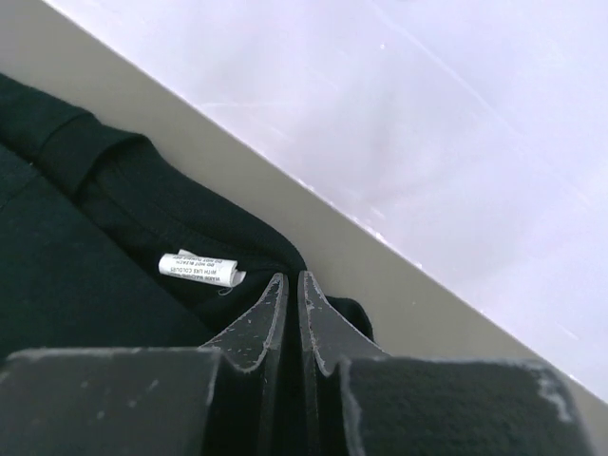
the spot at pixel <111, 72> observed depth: 183 mm
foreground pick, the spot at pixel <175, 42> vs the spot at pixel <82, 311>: The spot at pixel <82, 311>
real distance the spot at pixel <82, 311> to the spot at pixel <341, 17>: 156 mm
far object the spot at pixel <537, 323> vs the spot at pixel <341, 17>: The spot at pixel <537, 323>
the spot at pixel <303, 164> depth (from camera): 198 mm
